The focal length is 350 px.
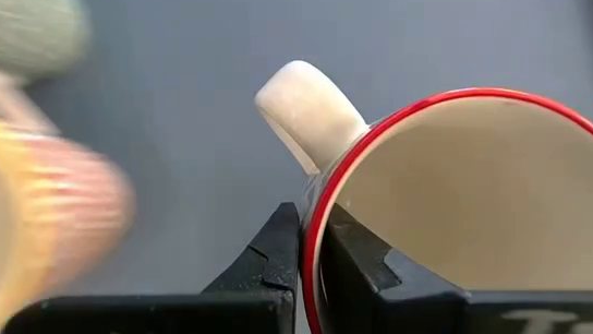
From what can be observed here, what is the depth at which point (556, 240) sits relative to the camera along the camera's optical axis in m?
0.109

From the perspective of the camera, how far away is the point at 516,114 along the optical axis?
94mm

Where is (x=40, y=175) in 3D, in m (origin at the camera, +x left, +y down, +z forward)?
(0.098, 0.003, 0.131)

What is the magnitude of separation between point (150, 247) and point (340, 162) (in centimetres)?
18.7

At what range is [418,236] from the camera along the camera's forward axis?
12.8 cm

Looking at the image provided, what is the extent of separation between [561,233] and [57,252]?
0.184m

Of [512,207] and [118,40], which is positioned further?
[118,40]

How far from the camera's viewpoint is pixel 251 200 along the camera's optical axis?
23.8cm

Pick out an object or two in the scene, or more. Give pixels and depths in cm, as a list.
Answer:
- handle (306, 109): 10.4 cm

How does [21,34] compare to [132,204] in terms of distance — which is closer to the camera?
[21,34]

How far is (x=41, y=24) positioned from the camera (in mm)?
194

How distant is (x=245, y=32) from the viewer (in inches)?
9.54

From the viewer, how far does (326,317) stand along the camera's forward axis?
86mm

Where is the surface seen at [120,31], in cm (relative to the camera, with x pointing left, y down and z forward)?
(11.9, -9.2, 23.3)

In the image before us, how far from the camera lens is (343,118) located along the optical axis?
103mm

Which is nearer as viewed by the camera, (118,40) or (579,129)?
(579,129)

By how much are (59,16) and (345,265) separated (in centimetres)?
22.9
